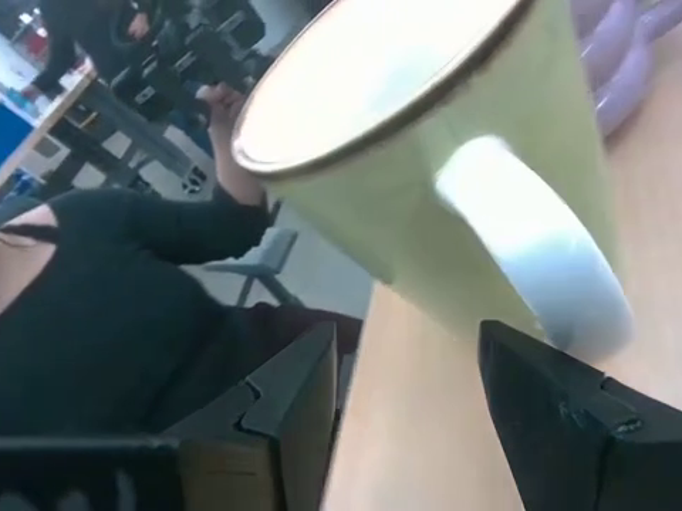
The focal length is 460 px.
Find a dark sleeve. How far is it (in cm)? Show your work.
Location: (206, 232)
Edge pixels: (94, 227), (269, 225)
Size in pixels = √((269 - 94)² + (227 - 225)²) = 175 px
Actual size ≈ 27.8 cm
Distance = focal length × actual size / size in pixels = 460 × 27.8 / 175 = 73.1 cm
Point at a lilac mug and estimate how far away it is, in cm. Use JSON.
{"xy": [620, 26], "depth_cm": 18.0}
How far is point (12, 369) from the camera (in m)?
0.600
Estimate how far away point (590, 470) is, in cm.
6.3
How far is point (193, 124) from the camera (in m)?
0.570
